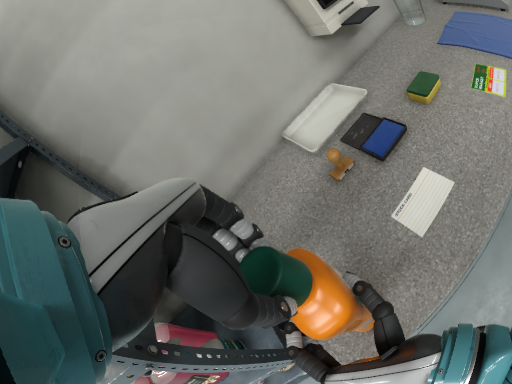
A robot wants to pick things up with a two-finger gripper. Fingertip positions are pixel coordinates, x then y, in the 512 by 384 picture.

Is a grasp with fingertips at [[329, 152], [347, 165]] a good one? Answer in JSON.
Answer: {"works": true}

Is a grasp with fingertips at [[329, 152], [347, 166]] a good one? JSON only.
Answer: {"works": true}

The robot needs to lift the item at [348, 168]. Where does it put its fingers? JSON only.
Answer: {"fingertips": [[327, 164], [345, 153]]}

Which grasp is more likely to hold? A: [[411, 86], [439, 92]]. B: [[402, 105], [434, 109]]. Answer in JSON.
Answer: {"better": "A", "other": "misses"}

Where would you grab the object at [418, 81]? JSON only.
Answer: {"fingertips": [[405, 94], [431, 105]]}

